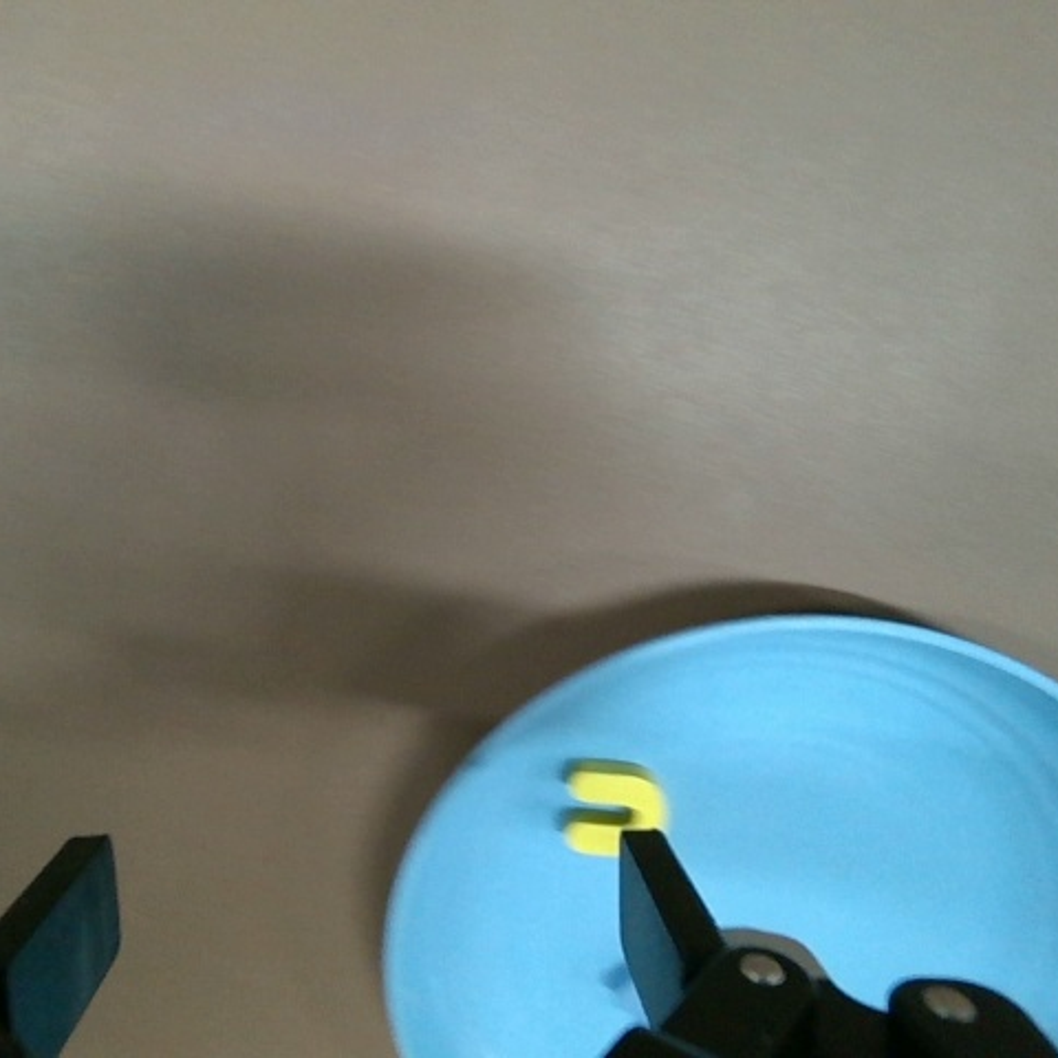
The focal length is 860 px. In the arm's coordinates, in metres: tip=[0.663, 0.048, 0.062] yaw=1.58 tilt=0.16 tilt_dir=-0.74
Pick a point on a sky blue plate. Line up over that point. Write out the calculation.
Sky blue plate: at (893, 799)
Going straight down, the gripper lands at: (409, 700)
Offset right in the image ≈ 0.125 m
Offset up in the image ≈ -0.022 m
Image right, in the arm's axes = (cos(yaw), sin(yaw)) = (cos(1.58), sin(1.58)) = (-0.009, 1.000)
Image up, in the arm's axes = (-sin(yaw), cos(yaw)) = (-1.000, -0.009)
Move = offset right × image right + offset up × image up = 0.125 × (-0.009, 1.000) + (-0.022) × (-1.000, -0.009) = (0.021, 0.125) m
Target = tip + move = (0.663, 0.048) + (0.021, 0.125) = (0.684, 0.173) m
Length of the move = √(0.021² + 0.125²) = 0.127 m
Lined up already (within 0.02 m)? 0.127 ≥ 0.02, so no
